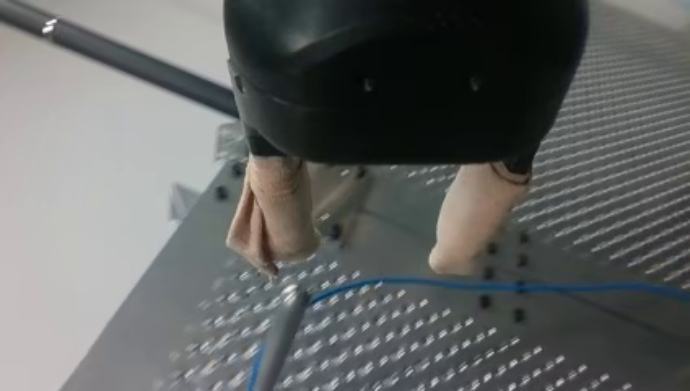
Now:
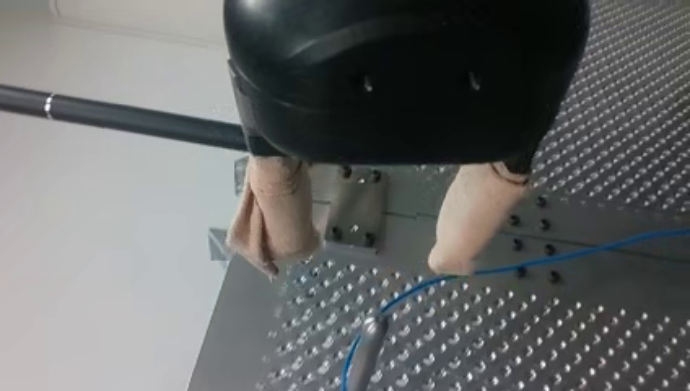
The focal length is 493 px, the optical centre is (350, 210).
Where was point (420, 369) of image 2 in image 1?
[353, 377]
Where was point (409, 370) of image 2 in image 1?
[341, 375]
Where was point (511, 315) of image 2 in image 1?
[464, 344]
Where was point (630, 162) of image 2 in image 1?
[625, 218]
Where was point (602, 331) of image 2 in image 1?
[557, 382]
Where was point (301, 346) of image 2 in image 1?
[232, 324]
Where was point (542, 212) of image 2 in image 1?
[523, 247]
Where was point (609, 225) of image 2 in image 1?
[589, 276]
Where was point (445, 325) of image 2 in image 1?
[391, 337]
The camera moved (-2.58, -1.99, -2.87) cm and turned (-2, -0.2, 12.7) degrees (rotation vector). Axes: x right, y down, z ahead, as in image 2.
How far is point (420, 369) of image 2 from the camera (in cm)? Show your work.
In image 1: (353, 377)
Lens distortion: small
Without the rotation = (353, 377) rotated by (2, 0.2, -12.7) degrees = (389, 353)
Shift in x = 389 - 420 = -31 px
Pixels from centre = 389 - 350 = 39 px
Depth = (focal length * move right - pixels from centre * move ahead) / shift = (493 * (-2.58) - 39 * (-2.87)) / (-31) = (-1271.94 - (-111.93)) / (-31) = -1160.01 / (-31) = 37.4 cm
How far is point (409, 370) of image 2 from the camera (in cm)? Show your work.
In image 1: (341, 375)
Lens distortion: small
Without the rotation = (341, 375) rotated by (2, 0.2, -12.7) degrees = (377, 354)
Shift in x = 377 - 409 = -32 px
Pixels from centre = 377 - 350 = 27 px
Depth = (focal length * move right - pixels from centre * move ahead) / shift = (493 * (-2.58) - 27 * (-2.87)) / (-32) = (-1271.94 - (-77.49)) / (-32) = -1194.45 / (-32) = 37.3 cm
